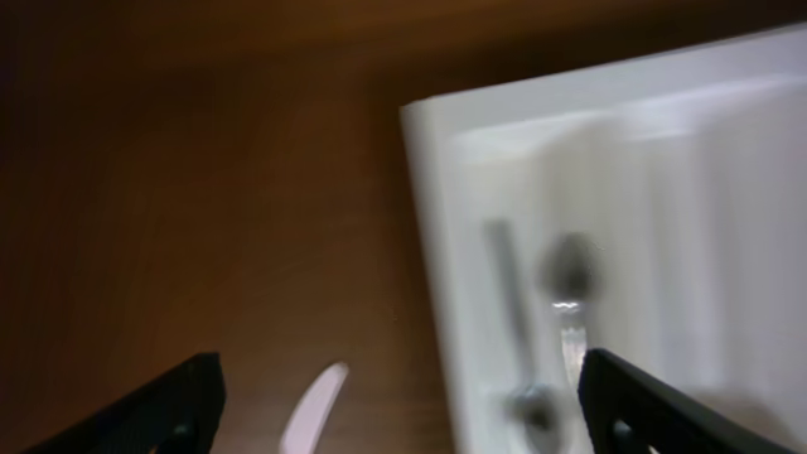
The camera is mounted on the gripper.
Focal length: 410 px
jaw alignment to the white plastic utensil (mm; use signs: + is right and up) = (-72, -182)
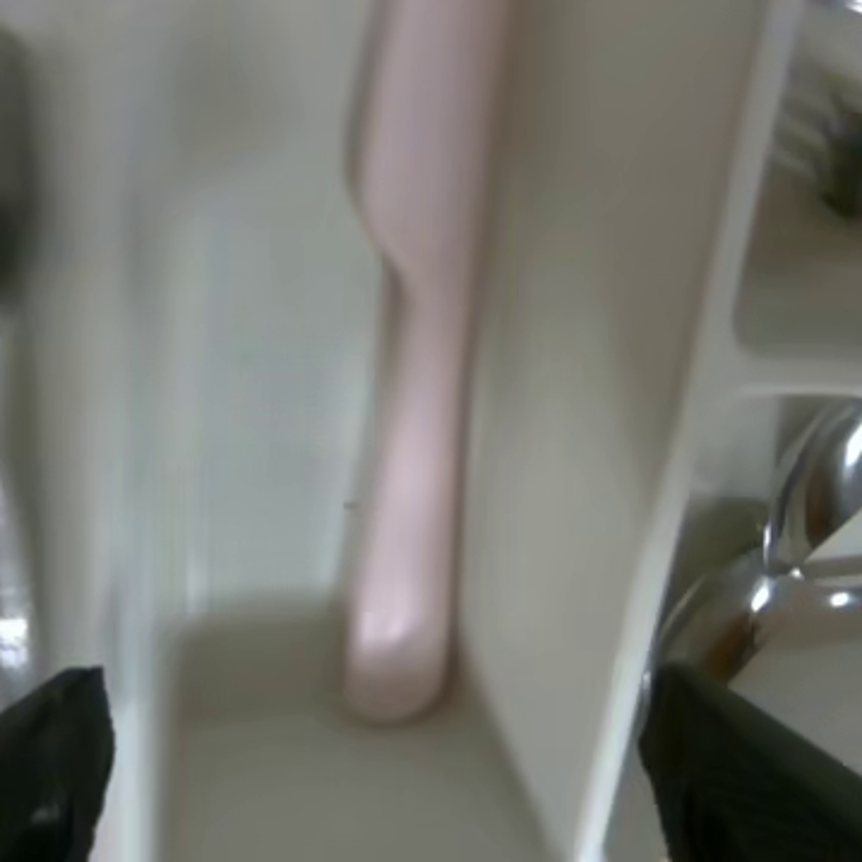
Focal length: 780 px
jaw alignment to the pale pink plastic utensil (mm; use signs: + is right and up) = (+8, +60)
